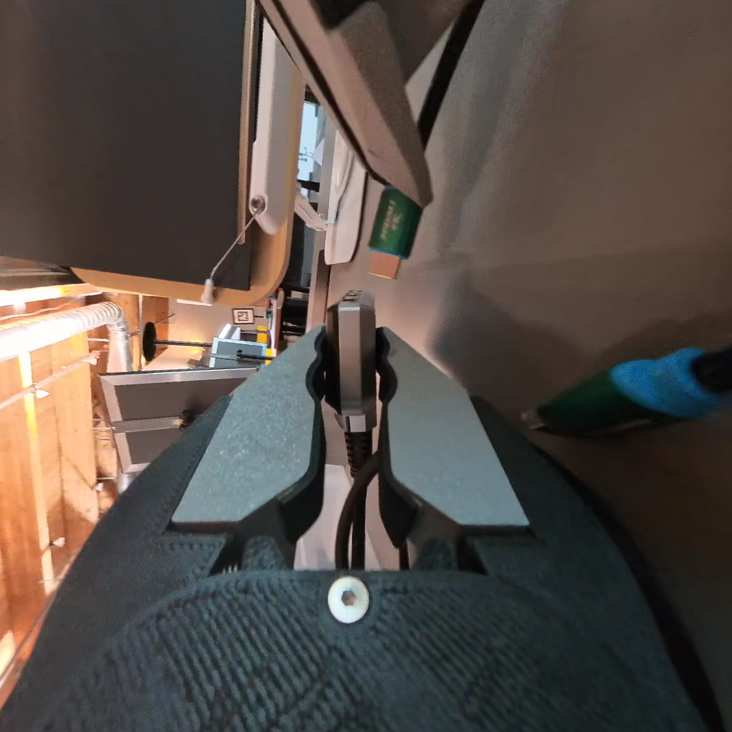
Operator: how far behind the spot at (477, 40), depth-wise, is the spot at (11, 340)?
Robot: approx. 234.0 cm
Operator: how far behind the spot at (66, 189), depth-wise, is the spot at (0, 483)?
Robot: approx. 314.0 cm
Operator: how far behind the spot at (591, 270), depth-wise, is the spot at (152, 59)?
Robot: approx. 15.2 cm
Operator: Tell me the distance from the camera to the spot at (58, 176).
Robot: approx. 30.9 cm
